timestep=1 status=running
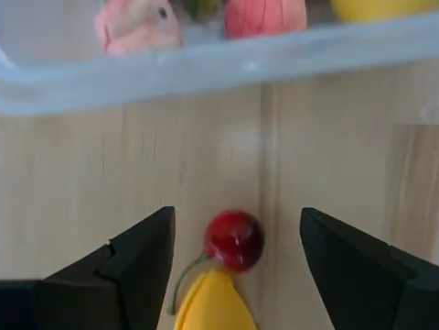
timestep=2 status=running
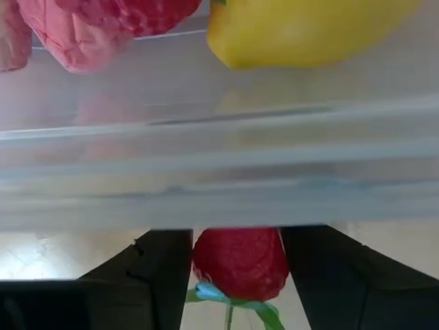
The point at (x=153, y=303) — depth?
about 5.5 centimeters
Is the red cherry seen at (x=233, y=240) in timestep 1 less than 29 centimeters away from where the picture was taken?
yes
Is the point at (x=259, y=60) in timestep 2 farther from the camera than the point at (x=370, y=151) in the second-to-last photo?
no
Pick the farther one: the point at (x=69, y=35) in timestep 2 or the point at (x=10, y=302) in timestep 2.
the point at (x=69, y=35) in timestep 2
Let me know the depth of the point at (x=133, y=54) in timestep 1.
about 10.6 centimeters
